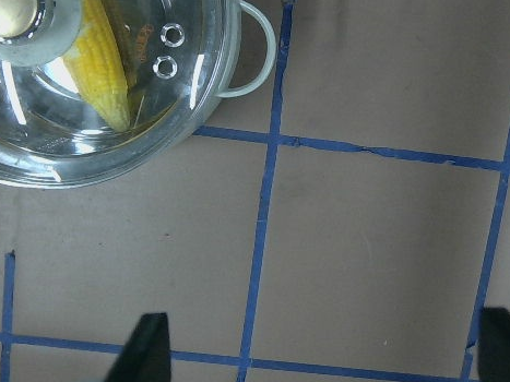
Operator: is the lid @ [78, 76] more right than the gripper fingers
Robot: No.
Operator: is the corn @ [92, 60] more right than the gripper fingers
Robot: No.
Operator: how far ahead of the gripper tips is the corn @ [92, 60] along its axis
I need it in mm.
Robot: 239
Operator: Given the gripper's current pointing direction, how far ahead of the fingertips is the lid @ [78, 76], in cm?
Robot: 24.2
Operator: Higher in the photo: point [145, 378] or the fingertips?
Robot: The fingertips.
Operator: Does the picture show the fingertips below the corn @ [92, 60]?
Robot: Yes.
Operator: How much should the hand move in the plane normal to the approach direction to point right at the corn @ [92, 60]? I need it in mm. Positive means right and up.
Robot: (-158, 91)
